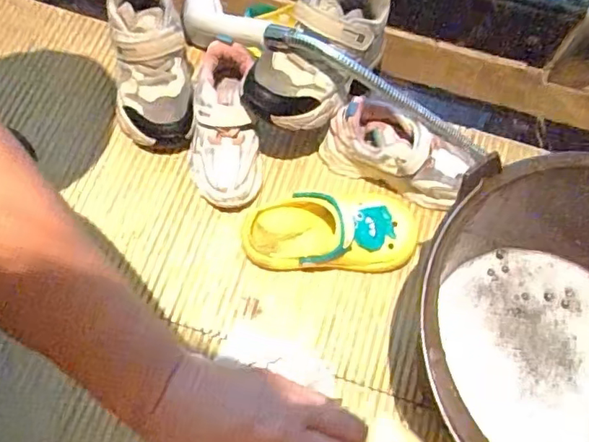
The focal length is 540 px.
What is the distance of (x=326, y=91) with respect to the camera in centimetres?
52.8

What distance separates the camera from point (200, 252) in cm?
56.0

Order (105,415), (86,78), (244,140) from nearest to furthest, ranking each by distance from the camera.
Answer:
(105,415) < (244,140) < (86,78)

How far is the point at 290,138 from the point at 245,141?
0.184 ft

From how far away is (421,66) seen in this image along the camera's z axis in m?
0.68

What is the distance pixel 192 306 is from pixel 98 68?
0.31m

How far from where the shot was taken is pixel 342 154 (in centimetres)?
57.8

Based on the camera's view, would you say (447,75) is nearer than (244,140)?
No

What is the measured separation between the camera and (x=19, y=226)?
0.26 m

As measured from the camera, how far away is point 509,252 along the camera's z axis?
51.6 cm

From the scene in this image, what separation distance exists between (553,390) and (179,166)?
0.43 meters

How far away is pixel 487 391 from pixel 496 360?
29 mm

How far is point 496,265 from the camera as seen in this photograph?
0.51 meters

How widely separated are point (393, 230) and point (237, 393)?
0.903ft

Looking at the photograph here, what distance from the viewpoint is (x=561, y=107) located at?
2.156ft

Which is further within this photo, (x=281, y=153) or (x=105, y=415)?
(x=281, y=153)

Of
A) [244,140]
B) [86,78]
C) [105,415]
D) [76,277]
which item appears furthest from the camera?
[86,78]

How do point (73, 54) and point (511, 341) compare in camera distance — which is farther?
point (73, 54)

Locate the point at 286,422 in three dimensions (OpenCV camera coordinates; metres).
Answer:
(-0.005, 0.113, 0.302)

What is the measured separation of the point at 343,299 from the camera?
1.801 feet

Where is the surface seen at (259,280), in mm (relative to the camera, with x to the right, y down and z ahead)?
(-36, 62, 557)

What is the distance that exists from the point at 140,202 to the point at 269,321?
0.19 m

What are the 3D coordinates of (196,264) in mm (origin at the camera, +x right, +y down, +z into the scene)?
(-101, 45, 552)
